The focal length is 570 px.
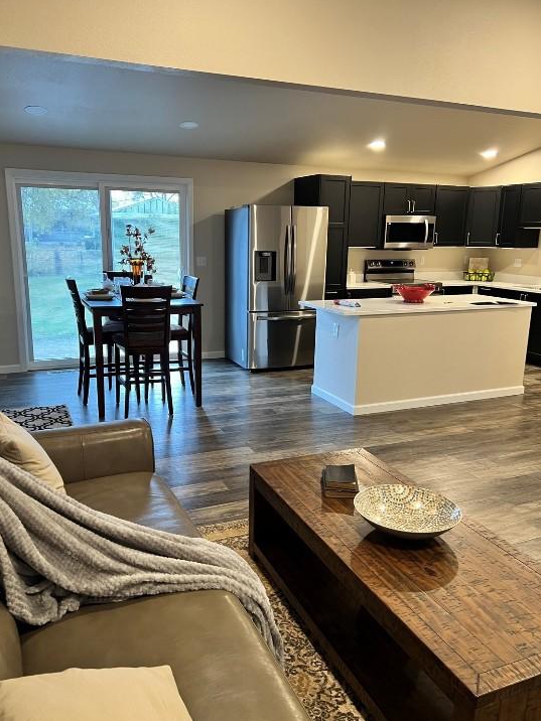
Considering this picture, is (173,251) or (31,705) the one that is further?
(173,251)

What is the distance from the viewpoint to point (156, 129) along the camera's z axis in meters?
5.38

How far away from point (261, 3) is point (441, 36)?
1.02m

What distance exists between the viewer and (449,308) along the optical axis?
4859 mm

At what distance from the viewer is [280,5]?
2.61 metres

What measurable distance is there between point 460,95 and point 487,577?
254cm

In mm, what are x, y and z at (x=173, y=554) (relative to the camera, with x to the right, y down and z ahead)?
(-274, 550, 1623)

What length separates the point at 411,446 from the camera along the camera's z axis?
13.0 ft

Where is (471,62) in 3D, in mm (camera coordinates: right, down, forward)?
(1082, -1598, 3084)

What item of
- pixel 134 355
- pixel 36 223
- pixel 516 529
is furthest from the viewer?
pixel 36 223

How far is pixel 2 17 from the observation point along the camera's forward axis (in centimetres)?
218

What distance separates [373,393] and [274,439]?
1110 mm

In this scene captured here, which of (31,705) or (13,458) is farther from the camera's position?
(13,458)

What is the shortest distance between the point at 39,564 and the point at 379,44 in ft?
9.07

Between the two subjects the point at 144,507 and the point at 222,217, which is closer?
the point at 144,507

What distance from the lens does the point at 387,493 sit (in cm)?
198

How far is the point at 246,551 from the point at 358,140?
15.9ft

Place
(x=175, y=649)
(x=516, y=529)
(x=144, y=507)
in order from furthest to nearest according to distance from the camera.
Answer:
(x=516, y=529) > (x=144, y=507) > (x=175, y=649)

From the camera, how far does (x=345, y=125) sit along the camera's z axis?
5.66 m

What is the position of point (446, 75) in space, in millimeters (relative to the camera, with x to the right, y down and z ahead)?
(934, -1513, 3043)

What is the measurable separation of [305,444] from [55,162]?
154 inches

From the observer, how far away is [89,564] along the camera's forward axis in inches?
59.7

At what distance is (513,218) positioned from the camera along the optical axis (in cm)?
698
